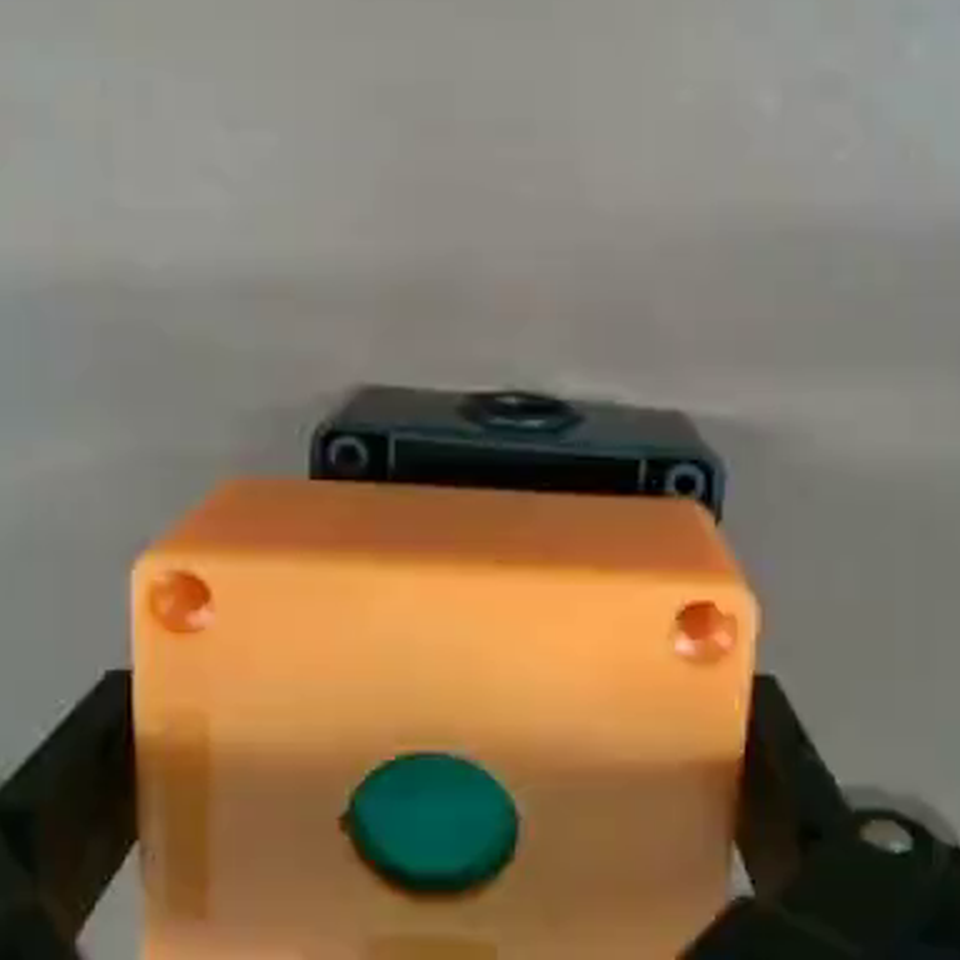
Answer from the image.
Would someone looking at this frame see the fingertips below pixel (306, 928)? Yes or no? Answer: No
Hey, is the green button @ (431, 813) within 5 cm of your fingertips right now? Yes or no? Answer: Yes
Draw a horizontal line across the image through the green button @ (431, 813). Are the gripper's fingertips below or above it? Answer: Above
